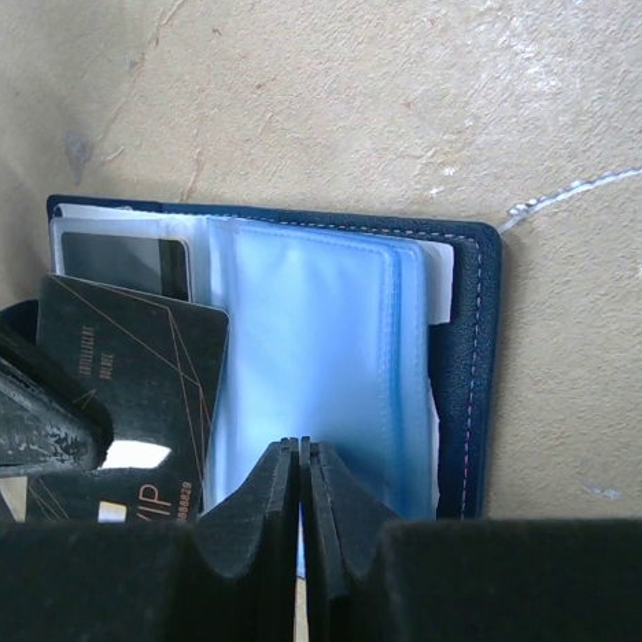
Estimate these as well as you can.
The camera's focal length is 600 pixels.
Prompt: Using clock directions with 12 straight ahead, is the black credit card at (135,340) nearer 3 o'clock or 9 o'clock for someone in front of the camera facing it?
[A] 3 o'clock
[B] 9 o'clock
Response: A

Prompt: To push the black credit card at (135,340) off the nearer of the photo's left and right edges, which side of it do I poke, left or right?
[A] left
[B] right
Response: B

